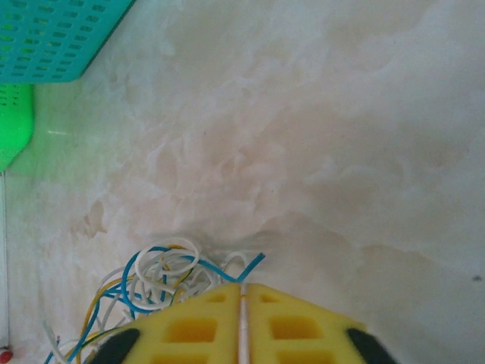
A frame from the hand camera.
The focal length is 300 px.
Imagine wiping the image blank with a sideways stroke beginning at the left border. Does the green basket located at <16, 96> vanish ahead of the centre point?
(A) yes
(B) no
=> A
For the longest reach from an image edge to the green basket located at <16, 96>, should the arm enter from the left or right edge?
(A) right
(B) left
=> A
